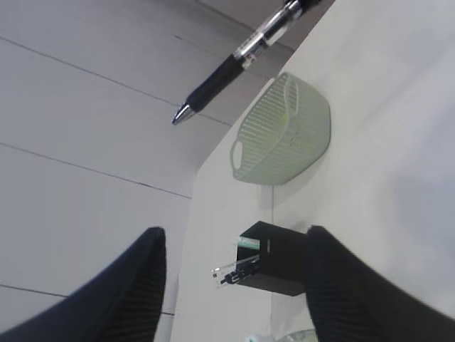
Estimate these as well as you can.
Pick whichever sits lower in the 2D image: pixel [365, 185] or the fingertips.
the fingertips
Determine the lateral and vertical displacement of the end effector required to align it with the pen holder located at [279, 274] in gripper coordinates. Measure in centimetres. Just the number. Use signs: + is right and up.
+6.5, -24.4
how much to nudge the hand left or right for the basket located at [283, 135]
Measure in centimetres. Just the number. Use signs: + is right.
+8.1
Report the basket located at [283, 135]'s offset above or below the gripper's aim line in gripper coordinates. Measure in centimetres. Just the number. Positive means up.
-8.9
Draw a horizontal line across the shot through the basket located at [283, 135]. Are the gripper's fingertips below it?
yes
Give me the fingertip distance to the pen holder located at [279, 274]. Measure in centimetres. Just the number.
38.3
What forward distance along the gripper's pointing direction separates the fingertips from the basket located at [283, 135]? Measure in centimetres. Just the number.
42.1
